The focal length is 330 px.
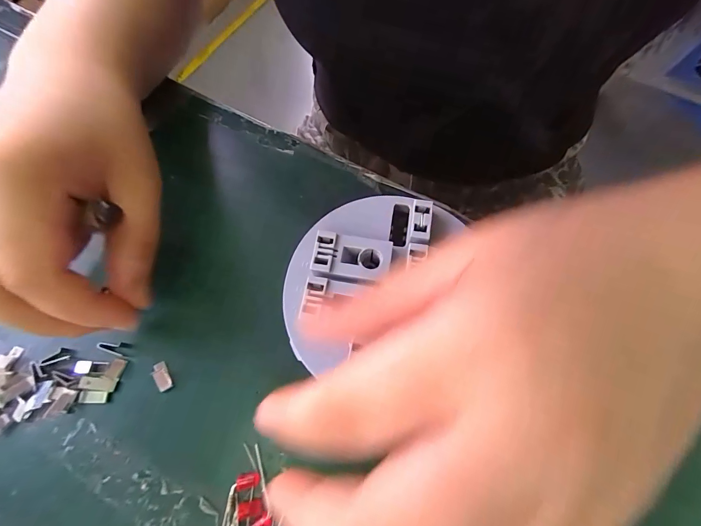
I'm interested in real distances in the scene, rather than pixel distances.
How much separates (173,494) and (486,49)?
1.141 ft

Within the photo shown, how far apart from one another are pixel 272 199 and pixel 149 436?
0.442 ft

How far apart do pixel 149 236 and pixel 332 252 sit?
0.284 feet

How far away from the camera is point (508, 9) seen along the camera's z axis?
244mm

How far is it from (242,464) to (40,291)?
105mm

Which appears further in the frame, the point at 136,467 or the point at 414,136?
the point at 414,136

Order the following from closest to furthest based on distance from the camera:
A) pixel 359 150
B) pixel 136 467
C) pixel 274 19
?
1. pixel 136 467
2. pixel 359 150
3. pixel 274 19

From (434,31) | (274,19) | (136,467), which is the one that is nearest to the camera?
(136,467)

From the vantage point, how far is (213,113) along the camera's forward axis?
219 mm

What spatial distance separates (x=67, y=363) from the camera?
0.16 metres

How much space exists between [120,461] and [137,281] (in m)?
0.08

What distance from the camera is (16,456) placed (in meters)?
0.15

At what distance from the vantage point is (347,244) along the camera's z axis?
0.16 metres

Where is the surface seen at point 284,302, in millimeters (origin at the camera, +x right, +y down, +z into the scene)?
(-32, 20, 161)

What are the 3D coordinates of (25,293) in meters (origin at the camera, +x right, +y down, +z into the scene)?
(-0.117, 0.011, 0.119)

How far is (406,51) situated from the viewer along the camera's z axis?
0.29 meters

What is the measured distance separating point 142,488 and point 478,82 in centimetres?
34.1

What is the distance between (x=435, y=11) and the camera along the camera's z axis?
267mm

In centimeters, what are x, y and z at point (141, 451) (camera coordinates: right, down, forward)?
(-9.5, 8.6, 15.0)

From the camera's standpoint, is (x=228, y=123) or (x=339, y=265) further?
(x=228, y=123)

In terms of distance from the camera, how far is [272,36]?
1.20 meters

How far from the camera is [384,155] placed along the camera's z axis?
12.77 inches

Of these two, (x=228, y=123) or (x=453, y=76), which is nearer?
(x=228, y=123)
